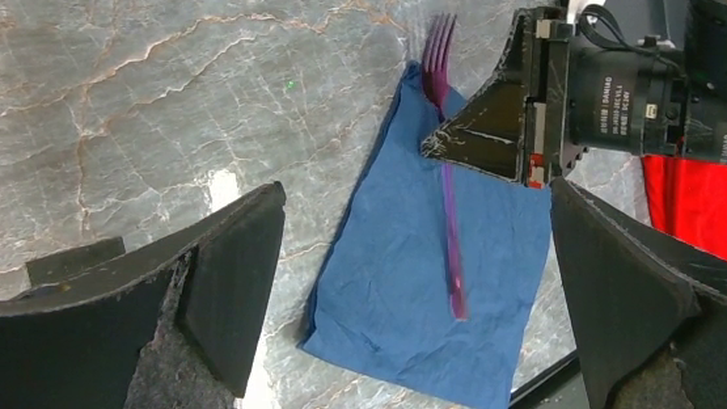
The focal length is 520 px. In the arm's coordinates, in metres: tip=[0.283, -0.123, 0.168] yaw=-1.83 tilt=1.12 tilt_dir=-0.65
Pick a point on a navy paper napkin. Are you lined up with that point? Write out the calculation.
Navy paper napkin: pixel (388, 286)
Going straight down, the gripper lands at: (232, 191)
Offset right in the picture ≈ 0.103 m
Offset up in the picture ≈ -0.063 m
Picture right, in the arm's axes = (cos(yaw), sin(yaw)) = (cos(-1.83), sin(-1.83)) = (-0.256, -0.967)
Picture up, in the arm's axes = (-sin(yaw), cos(yaw)) = (0.967, -0.256)
Move = offset right * picture right + offset up * picture up = 0.103 * (-0.256, -0.967) + (-0.063) * (0.967, -0.256) = (-0.087, -0.083) m
New position = tip + move = (0.283, -0.123) + (-0.087, -0.083) = (0.196, -0.206) m
Distance to move = sqrt((-0.087)^2 + (-0.083)^2) = 0.120 m
Lined up (within 0.02 m)? 0.120 >= 0.02, so no
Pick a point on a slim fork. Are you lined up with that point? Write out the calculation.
Slim fork: pixel (449, 233)
Going straight down, the gripper lands at: (232, 191)
Offset right in the picture ≈ 0.156 m
Offset up in the picture ≈ -0.032 m
Picture right, in the arm's axes = (cos(yaw), sin(yaw)) = (cos(-1.83), sin(-1.83)) = (-0.256, -0.967)
Picture up, in the arm's axes = (-sin(yaw), cos(yaw)) = (0.967, -0.256)
Move = offset right * picture right + offset up * picture up = 0.156 * (-0.256, -0.967) + (-0.032) * (0.967, -0.256) = (-0.071, -0.143) m
New position = tip + move = (0.283, -0.123) + (-0.071, -0.143) = (0.212, -0.266) m
Distance to move = sqrt((-0.071)^2 + (-0.143)^2) = 0.160 m
Lined up (within 0.02 m)? 0.160 >= 0.02, so no
